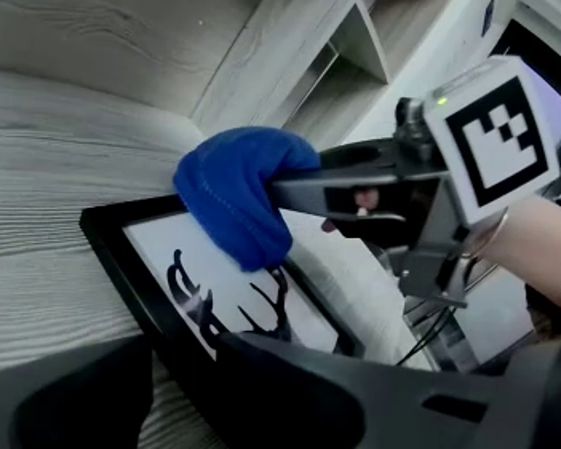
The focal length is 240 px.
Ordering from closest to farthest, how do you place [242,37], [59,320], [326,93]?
[59,320] < [242,37] < [326,93]

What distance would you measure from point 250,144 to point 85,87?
0.821 ft

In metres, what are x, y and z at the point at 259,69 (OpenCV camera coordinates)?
(-0.016, -0.211, 0.303)

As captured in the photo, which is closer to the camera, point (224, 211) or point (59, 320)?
point (59, 320)

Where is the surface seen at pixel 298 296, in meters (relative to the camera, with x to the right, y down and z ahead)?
(0.016, 0.059, 0.202)

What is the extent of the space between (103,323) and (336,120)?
562 mm

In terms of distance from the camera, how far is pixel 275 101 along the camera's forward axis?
0.973 feet

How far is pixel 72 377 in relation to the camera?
38 mm

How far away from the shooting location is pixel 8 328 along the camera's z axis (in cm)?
4.9

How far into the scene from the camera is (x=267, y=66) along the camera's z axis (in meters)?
0.297

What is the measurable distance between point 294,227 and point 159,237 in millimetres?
212

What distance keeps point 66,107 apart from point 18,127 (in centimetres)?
7.1

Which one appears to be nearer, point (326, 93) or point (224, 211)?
point (224, 211)

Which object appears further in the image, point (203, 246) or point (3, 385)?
point (203, 246)

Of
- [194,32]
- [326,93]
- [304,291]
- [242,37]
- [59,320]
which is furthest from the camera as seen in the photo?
[326,93]

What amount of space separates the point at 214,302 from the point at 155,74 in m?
0.322

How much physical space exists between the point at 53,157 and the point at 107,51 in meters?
0.195

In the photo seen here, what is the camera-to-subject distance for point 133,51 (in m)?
0.228

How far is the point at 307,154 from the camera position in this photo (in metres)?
0.186

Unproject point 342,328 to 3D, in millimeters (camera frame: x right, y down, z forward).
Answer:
(59, 92, 219)

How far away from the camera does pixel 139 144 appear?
208 mm

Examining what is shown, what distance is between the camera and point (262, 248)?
16.7cm

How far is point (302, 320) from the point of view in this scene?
18.5 cm
